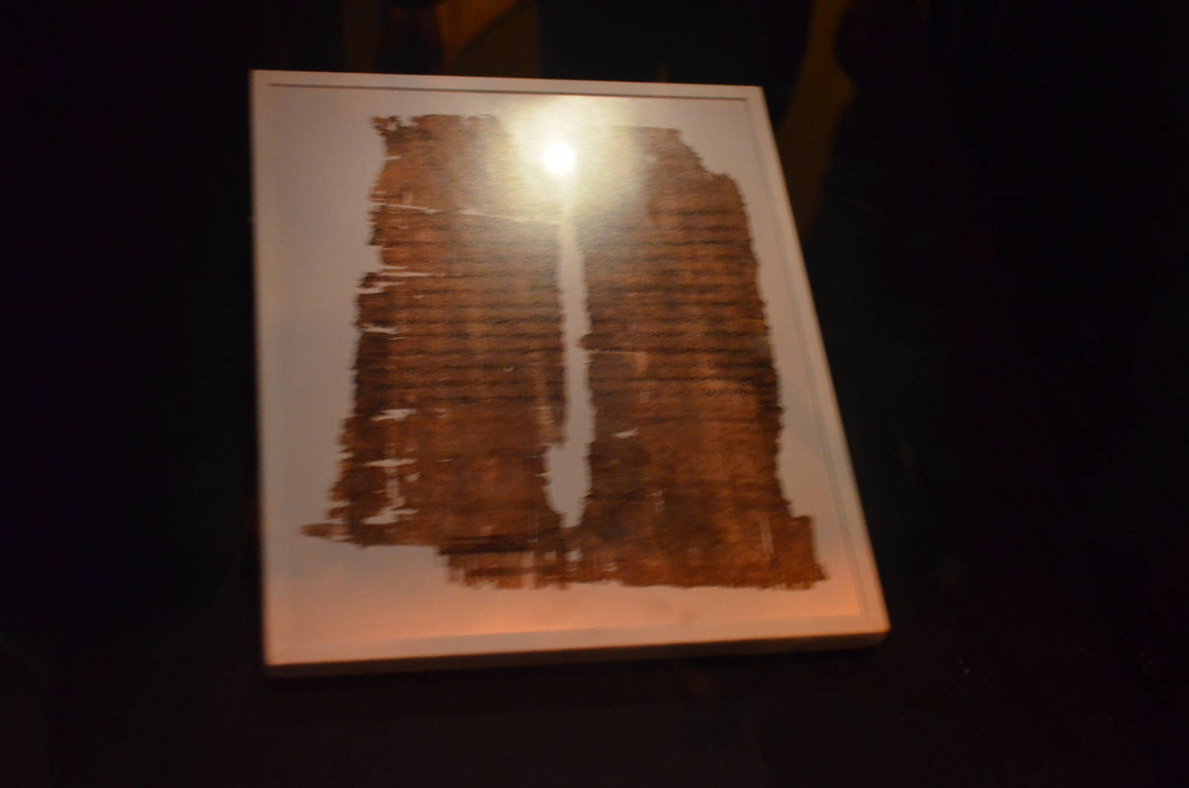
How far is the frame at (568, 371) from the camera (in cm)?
66.5
